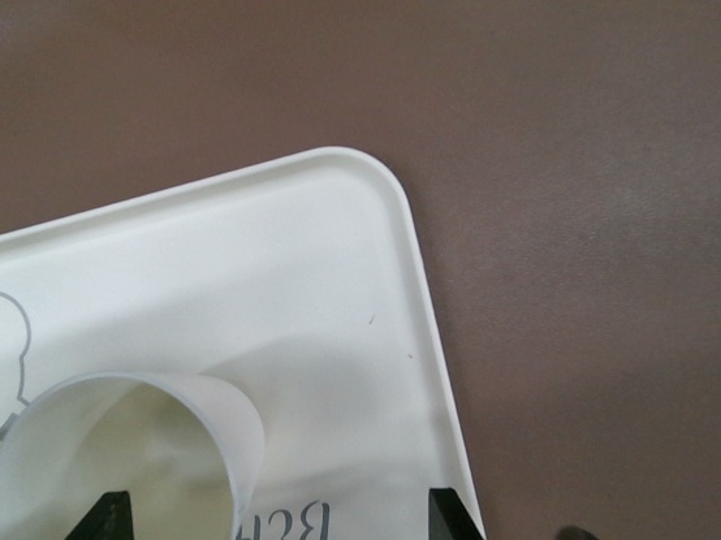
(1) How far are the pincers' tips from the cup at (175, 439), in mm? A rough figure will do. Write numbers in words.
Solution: Seventy-nine millimetres
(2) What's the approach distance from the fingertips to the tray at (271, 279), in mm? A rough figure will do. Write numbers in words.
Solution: Sixty-nine millimetres
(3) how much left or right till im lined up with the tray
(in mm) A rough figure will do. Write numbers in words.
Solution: Left by seven millimetres
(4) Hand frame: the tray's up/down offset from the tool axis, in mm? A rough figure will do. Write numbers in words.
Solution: Up by sixty-eight millimetres
